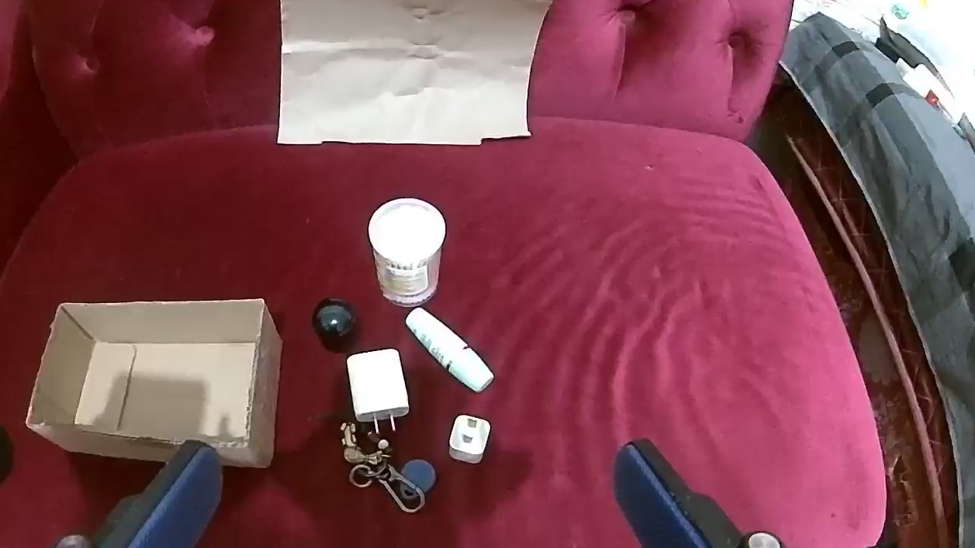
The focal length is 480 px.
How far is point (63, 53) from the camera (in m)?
0.458
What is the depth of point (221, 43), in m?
0.494
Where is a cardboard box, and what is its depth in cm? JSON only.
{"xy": [129, 378], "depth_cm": 37.8}
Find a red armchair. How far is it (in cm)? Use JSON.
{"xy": [634, 277], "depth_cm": 44.5}
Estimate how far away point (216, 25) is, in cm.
47.7
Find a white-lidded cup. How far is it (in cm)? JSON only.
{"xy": [406, 228], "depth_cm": 37.6}
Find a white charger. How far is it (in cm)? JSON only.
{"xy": [375, 375], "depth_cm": 37.0}
